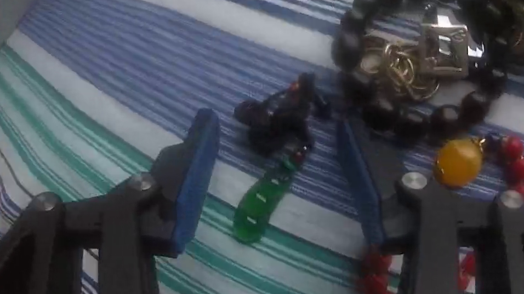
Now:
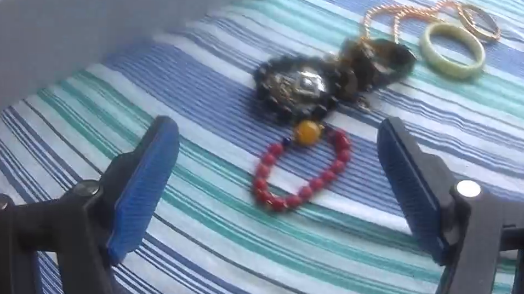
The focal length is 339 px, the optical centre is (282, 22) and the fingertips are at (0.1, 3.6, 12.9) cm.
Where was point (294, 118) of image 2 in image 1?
[428, 130]
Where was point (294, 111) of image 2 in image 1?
[427, 118]
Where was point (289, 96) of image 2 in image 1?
[411, 84]
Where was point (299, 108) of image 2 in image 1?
[436, 107]
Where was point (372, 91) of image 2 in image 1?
out of view
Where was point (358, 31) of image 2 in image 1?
out of view
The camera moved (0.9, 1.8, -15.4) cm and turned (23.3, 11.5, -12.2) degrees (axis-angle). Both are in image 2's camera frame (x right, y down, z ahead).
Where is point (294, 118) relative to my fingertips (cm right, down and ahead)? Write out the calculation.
Same point in image 1: (428, 130)
Lens distortion: noticeable, but triangulation still works here
With the camera's turn undone = (428, 130) rotated by (-23.3, -11.5, 12.2) degrees = (333, 331)
Disparity in y = 331 - 118 = 213 px
Pixels from centre = 331 - 22 = 309 px
Depth = (focal length * move down - pixels from centre * move ahead) / disparity = (339 * 1.8 - 309 * (-15.4)) / 213 = (610.2 - (-4758.6)) / 213 = 5368.8 / 213 = 25.2 cm
Right of the camera ~ 0.9 cm
Down from the camera ~ 7.4 cm
From the fingertips = (right, down, depth) - fingertips = (0.9, 7.4, 25.2) - (0.1, 3.6, 12.9) = (0.8, 3.8, 12.3) cm
If I closed now, would that point be between the fingertips? no
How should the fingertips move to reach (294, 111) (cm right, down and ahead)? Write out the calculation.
Same point in image 1: (427, 118)
Lens distortion: noticeable, but triangulation still works here
With the camera's turn undone = (427, 118) rotated by (-23.3, -11.5, 12.2) degrees = (333, 313)
Disparity in y = 313 - 111 = 202 px
Pixels from centre = 313 - 22 = 291 px
Depth = (focal length * move down - pixels from centre * move ahead) / disparity = (339 * 1.8 - 291 * (-15.4)) / 202 = (610.2 - (-4481.4)) / 202 = 5091.6 / 202 = 25.2 cm
Right of the camera ~ 0.9 cm
Down from the camera ~ 6.8 cm
From the fingertips = (right, down, depth) - fingertips = (0.9, 6.8, 25.2) - (0.1, 3.6, 12.9) = (0.8, 3.2, 12.3) cm
If I closed now, would that point be between the fingertips? no
